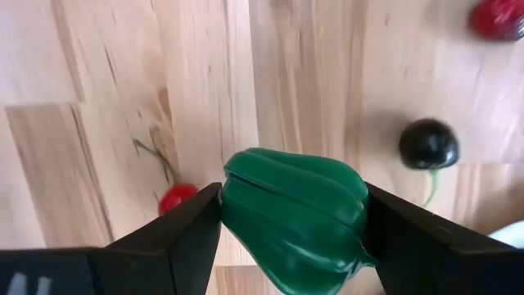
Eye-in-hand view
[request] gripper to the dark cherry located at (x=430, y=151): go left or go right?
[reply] Right
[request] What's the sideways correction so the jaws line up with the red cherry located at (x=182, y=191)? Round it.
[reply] Left: 5 centimeters
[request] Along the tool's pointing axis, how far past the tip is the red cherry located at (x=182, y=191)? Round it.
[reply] 2 centimeters
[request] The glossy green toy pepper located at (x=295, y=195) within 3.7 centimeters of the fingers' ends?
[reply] Yep
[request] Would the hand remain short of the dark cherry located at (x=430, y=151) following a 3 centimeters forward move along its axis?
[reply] Nope
